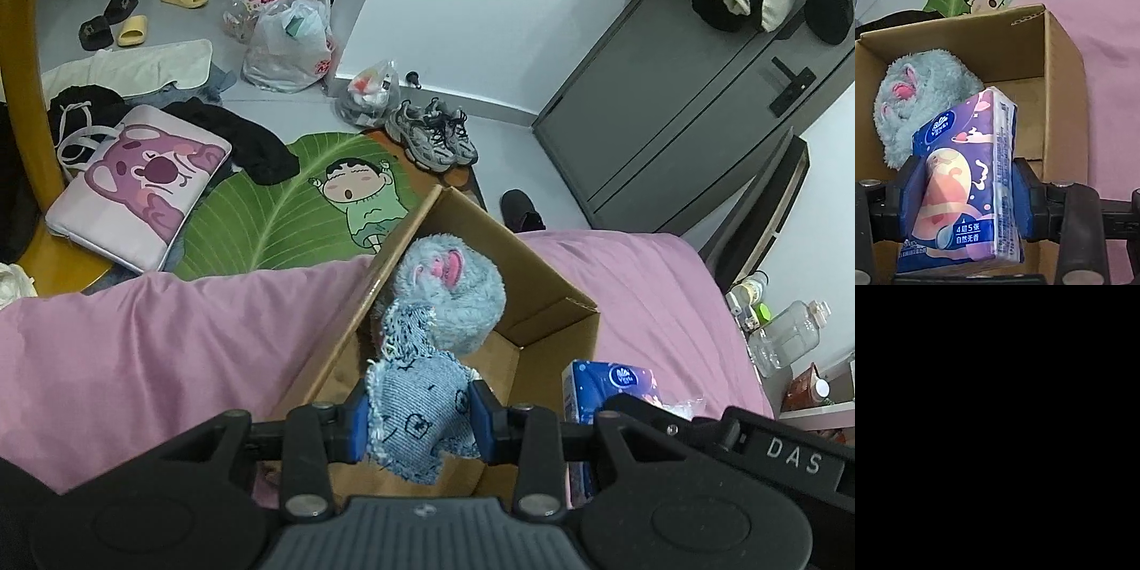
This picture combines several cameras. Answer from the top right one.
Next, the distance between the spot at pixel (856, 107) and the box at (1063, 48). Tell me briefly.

I get 15.2 cm.

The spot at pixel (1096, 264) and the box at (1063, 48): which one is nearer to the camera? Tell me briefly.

The closer one is the spot at pixel (1096, 264).

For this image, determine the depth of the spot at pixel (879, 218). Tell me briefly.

I'd estimate 9.6 cm.

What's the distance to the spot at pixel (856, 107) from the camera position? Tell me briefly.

I'd say 27.8 cm.

